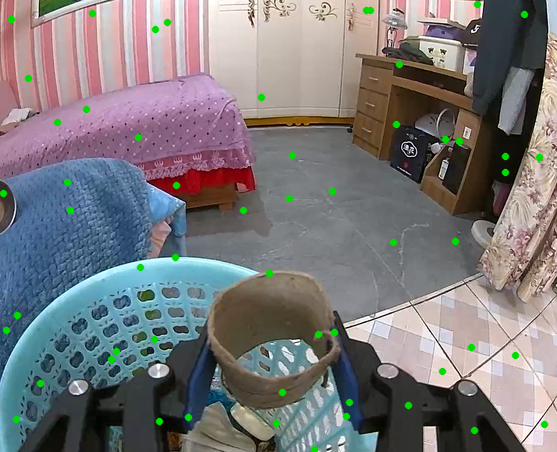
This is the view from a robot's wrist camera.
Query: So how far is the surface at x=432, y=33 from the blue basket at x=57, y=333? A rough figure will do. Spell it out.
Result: two hundred twenty-three centimetres
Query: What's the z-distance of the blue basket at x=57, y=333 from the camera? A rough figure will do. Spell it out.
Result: sixteen centimetres
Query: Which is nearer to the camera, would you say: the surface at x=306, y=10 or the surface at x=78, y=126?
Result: the surface at x=78, y=126
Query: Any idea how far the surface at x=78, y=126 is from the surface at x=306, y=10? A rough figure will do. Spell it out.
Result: two hundred eight centimetres
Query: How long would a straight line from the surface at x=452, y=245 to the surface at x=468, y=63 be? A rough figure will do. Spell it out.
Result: one hundred seventeen centimetres
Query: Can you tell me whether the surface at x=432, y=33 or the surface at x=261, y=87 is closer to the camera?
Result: the surface at x=432, y=33
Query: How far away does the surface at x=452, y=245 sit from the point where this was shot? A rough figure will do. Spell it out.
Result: one hundred six centimetres
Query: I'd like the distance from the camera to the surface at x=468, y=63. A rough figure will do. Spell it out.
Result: one hundred twenty centimetres
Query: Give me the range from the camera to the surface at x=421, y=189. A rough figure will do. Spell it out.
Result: one hundred fifty centimetres
